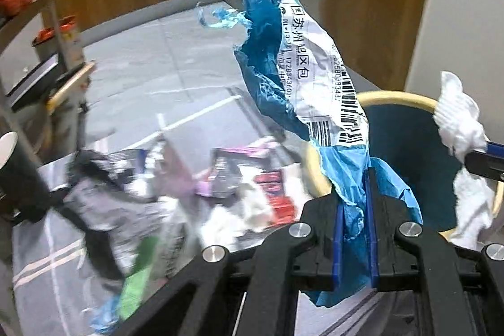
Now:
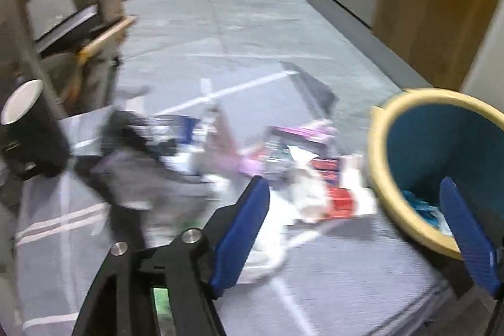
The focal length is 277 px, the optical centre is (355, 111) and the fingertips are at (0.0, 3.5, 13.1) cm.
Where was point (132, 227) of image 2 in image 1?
[104, 249]
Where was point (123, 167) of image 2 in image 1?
[87, 194]
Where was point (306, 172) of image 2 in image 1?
[249, 186]
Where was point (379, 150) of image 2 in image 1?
[313, 157]
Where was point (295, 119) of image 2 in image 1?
[243, 139]
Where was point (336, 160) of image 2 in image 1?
[278, 172]
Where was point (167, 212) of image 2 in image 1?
[127, 229]
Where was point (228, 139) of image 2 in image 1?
[179, 165]
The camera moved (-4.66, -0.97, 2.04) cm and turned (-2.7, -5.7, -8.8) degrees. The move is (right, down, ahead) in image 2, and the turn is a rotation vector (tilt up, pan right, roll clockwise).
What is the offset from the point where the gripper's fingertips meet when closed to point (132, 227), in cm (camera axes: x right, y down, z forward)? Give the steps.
In image 1: (104, 249)
Lens distortion: too large to triangulate
Depth ~ 13.9 cm
Right of the camera ~ -16.2 cm
Down from the camera ~ 8.4 cm
From the fingertips = (right, down, depth) - fingertips = (-16.2, 8.4, 13.9) - (0.0, 3.5, 13.1) = (-16.2, 4.9, 0.8) cm
Is that point where the fingertips would close? no
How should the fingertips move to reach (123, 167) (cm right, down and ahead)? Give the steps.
In image 1: (87, 194)
Lens distortion: too large to triangulate
Depth ~ 12.8 cm
Right of the camera ~ -14.9 cm
Down from the camera ~ 3.6 cm
From the fingertips = (right, down, depth) - fingertips = (-14.9, 3.6, 12.8) - (0.0, 3.5, 13.1) = (-14.9, 0.1, -0.3) cm
Is that point where the fingertips would close? no
